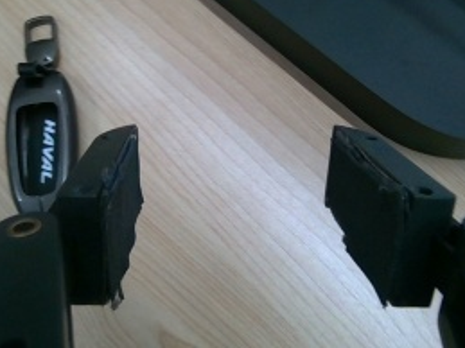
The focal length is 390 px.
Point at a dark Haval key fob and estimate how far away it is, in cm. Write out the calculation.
Pixel: (40, 133)
Edges: (8, 114), (74, 114)
Size in pixels = 74 − 8 = 66 px
Physical size ≈ 3.7 cm
Depth = focal length × physical size ÷ size in pixels = 390 × 3.7 ÷ 66 = 21.9 cm
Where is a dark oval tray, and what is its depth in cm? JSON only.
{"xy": [419, 11], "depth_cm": 26.3}
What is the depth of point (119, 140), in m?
0.092
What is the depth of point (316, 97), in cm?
24.3
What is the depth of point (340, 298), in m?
0.202
